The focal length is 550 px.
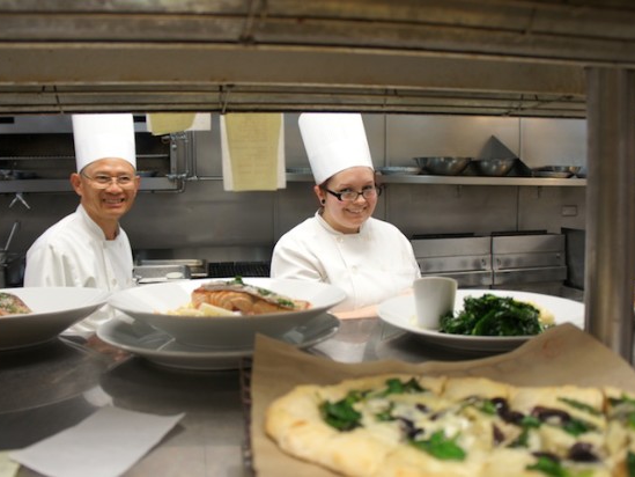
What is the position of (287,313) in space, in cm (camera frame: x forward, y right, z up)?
(104, -6, -14)

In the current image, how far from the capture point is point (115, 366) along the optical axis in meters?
1.09

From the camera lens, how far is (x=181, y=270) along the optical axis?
3734 millimetres

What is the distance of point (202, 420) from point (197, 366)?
23cm

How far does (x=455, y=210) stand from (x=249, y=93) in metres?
4.12

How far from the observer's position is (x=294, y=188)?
4.61 m

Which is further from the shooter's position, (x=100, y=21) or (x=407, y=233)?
(x=407, y=233)

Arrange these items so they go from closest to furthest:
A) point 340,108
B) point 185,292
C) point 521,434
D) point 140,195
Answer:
point 521,434
point 340,108
point 185,292
point 140,195

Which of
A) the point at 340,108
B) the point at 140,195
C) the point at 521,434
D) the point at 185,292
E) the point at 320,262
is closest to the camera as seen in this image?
the point at 521,434

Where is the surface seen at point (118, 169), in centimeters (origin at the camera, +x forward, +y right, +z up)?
(281, -102, 35)

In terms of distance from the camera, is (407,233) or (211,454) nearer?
(211,454)

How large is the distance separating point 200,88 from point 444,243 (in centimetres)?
341

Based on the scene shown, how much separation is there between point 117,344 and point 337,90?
664 millimetres

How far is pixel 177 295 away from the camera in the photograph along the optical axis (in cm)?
142

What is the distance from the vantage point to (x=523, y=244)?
14.9ft

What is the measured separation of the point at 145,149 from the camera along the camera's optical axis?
13.8 ft

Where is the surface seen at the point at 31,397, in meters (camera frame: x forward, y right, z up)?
(0.94, -0.49, -0.27)

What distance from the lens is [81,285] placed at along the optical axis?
263 centimetres

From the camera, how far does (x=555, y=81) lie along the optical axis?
3.55ft

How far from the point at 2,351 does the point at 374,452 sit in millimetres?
936

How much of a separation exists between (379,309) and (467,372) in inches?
18.5

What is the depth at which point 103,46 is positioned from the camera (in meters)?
0.69

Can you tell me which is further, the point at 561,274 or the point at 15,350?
the point at 561,274
